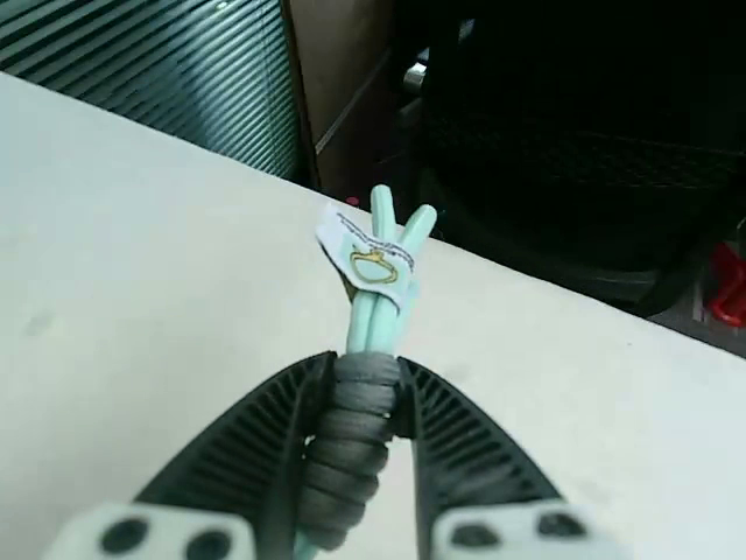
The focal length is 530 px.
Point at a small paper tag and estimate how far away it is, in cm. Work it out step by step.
Location: (374, 265)
Edge pixels: (316, 230), (411, 286)
Apparent size = √((411 − 316)² + (286 − 230)²) = 110 px
Real size ≈ 3.5 cm
Depth = focal length × real size ÷ apparent size = 530 × 3.5 ÷ 110 = 16.9 cm
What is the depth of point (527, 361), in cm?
37.7
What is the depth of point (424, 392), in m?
0.123
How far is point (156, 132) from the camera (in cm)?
49.6
